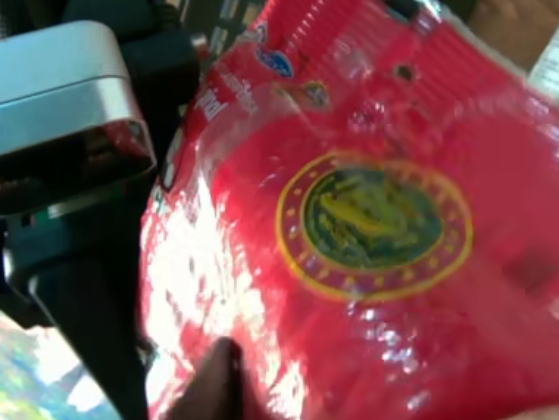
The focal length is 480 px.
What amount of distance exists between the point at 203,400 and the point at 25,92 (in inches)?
2.47

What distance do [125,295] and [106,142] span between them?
0.189 feet

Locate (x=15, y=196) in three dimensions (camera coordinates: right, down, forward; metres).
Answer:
(-0.063, -0.003, 0.113)

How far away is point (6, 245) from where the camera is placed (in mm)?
138

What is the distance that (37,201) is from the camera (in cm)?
12.3

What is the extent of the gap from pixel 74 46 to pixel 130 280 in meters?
0.075

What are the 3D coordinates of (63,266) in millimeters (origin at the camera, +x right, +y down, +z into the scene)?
(-60, 16, 134)

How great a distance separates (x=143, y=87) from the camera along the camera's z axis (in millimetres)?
112

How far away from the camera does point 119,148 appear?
0.352ft

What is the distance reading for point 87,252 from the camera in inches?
5.38

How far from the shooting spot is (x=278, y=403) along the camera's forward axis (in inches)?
2.88

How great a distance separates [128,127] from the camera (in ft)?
0.319

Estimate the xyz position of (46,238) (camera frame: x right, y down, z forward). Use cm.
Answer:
(-6.7, 0.8, 13.7)

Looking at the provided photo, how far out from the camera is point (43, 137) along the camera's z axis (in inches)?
3.50

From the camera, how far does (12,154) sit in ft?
0.293
